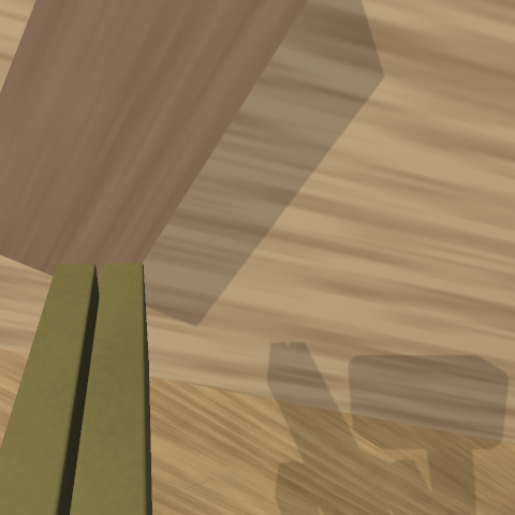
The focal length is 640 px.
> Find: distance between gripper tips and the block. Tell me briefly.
approx 57 millimetres
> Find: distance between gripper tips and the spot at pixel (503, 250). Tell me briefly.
approx 169 millimetres
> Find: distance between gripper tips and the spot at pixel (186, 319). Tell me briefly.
approx 144 millimetres
